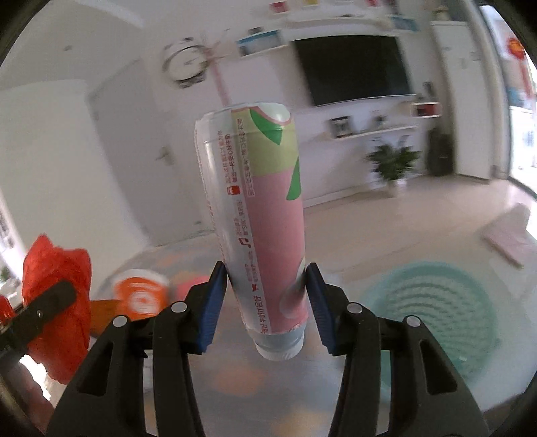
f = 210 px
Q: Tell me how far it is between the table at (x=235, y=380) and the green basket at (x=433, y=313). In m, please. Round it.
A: It's about 0.40 m.
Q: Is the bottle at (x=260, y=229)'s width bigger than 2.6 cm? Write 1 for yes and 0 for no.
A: 1
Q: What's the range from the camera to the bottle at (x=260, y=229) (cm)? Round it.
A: Approximately 9 cm.
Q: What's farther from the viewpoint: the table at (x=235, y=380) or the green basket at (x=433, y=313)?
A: My answer is the green basket.
